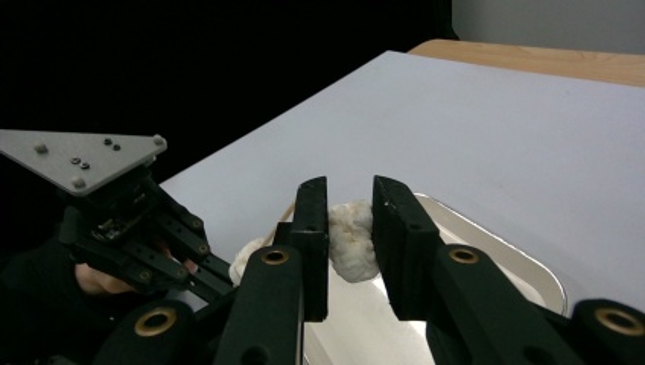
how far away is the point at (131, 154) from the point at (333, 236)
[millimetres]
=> approx 166 mm
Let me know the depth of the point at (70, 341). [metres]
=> Somewhere near 0.294 m.
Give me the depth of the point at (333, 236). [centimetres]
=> Depth: 9.3 cm.
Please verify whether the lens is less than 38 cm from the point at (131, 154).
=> yes
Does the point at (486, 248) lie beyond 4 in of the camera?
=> yes
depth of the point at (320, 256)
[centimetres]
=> I'd estimate 7.6 cm.
